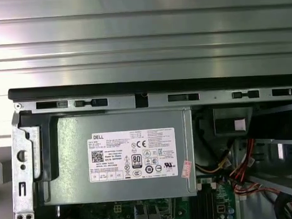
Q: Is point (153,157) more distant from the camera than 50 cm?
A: nope
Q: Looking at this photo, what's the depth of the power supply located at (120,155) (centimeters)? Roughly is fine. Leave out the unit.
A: 21
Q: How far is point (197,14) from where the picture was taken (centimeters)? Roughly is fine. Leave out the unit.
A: 40
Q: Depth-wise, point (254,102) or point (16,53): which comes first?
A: point (254,102)
